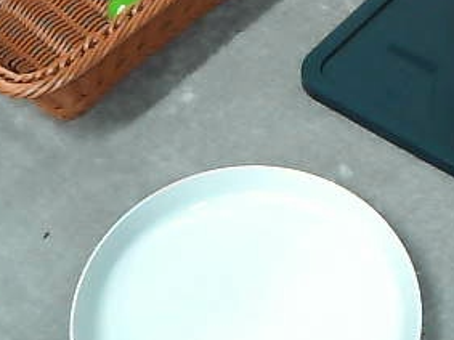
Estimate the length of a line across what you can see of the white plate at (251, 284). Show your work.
Real size ≈ 18.4 cm
Opposite edges: (72, 331), (421, 309)
Size in the image = sqrt((421 - 72)^2 + (331 - 309)^2) = 350 px
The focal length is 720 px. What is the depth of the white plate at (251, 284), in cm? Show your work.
Distance from the camera = focal length * real size / size in the image = 720 * 18.4 / 350 = 37.9 cm
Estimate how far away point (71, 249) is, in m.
0.444
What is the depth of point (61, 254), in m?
0.442
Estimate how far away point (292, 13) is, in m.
0.520
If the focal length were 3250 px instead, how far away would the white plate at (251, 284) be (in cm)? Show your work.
Distance from the camera = focal length * real size / size in the image = 3250 * 18.4 / 350 = 170.9 cm
